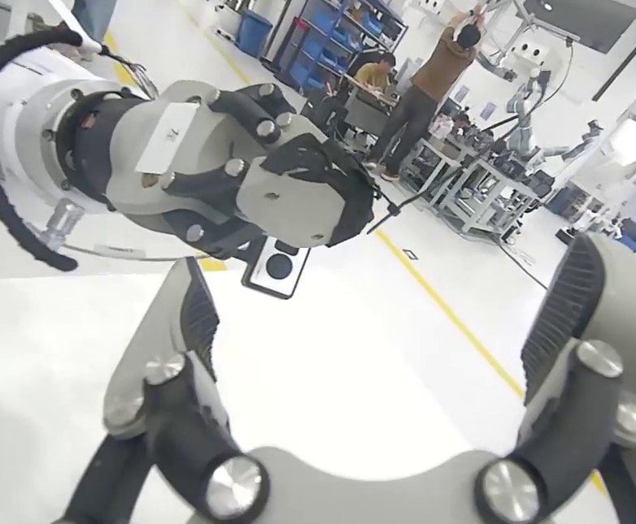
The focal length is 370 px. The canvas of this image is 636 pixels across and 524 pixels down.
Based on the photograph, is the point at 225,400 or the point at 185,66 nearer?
the point at 225,400

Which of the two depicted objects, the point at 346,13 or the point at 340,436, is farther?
the point at 346,13

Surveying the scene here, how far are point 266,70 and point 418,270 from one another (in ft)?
12.343

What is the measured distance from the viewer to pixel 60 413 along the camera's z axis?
369mm

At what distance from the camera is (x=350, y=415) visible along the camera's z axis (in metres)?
0.510

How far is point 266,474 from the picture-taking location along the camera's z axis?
66 mm

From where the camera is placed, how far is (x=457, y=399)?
173.5 centimetres

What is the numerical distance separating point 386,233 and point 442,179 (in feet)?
5.002

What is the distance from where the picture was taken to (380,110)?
155.20 inches

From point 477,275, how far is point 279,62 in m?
3.838

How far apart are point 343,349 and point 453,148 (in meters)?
3.784

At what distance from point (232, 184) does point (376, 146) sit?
3.930 meters

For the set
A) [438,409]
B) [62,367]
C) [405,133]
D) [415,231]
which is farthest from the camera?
[405,133]

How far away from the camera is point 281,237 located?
16.2cm

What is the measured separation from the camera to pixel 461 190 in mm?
3895

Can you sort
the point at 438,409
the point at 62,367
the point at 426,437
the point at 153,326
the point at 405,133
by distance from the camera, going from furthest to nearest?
the point at 405,133
the point at 438,409
the point at 426,437
the point at 62,367
the point at 153,326

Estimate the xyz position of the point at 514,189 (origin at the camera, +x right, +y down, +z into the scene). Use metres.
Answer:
(2.238, -0.824, 3.743)

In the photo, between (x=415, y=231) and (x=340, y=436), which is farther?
(x=415, y=231)

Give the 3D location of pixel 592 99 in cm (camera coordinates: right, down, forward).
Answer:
(407.9, -241.7, 460.4)

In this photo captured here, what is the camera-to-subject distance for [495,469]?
5.6 cm

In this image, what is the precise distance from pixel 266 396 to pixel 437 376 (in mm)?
1540

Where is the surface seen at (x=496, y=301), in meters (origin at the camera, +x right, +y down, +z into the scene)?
(1.535, 0.335, 2.914)

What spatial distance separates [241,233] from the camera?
6.48 inches
